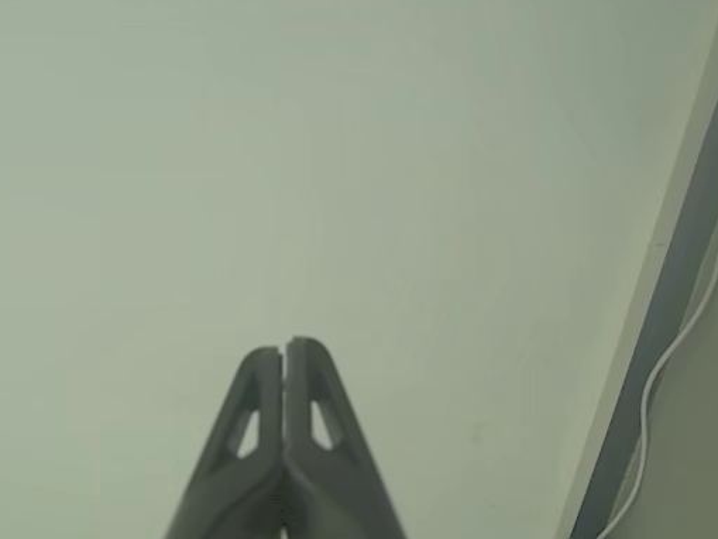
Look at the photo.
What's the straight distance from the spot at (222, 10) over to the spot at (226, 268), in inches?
Straight line: 9.3in.
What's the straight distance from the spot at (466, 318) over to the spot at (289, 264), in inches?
Straight line: 8.1in.
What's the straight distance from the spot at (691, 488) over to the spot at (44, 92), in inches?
Straight line: 30.3in.
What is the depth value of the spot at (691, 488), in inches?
That's 31.1in.
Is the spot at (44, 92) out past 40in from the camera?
No
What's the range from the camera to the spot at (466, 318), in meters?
Roughly 0.762m.
